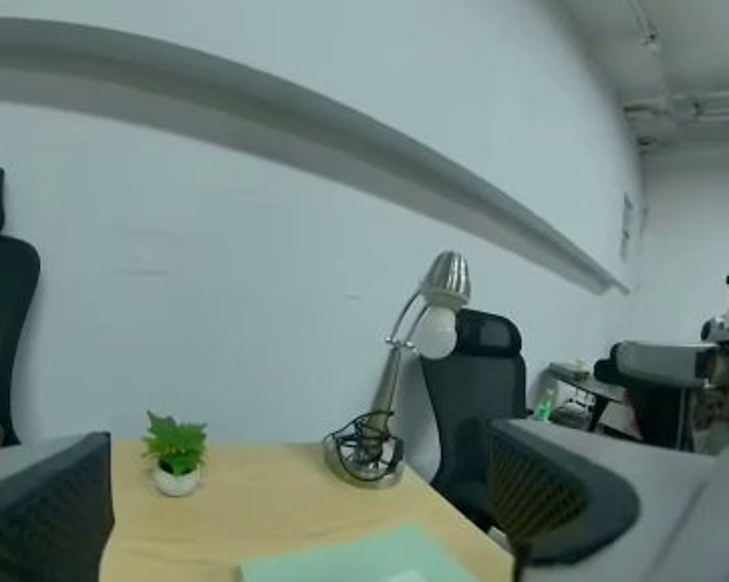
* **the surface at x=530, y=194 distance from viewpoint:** 122.6 cm
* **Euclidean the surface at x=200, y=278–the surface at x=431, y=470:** 141.5 cm
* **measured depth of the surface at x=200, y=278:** 69.4 cm
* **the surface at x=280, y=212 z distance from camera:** 79.0 cm
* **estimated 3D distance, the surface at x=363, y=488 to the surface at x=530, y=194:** 126.8 cm
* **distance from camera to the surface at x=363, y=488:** 45.9 cm
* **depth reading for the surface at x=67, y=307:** 50.8 cm
